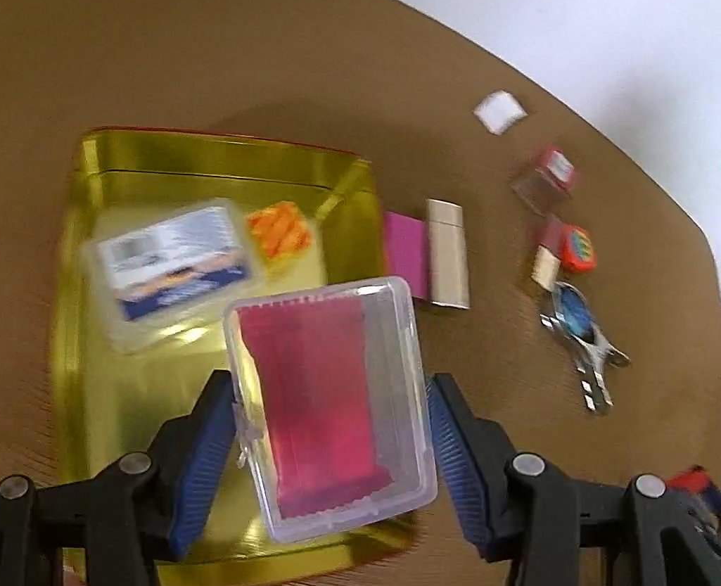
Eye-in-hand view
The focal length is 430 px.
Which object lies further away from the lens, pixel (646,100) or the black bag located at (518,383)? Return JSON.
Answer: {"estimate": null}
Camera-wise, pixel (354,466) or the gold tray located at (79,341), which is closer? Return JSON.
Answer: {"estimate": "pixel (354,466)"}
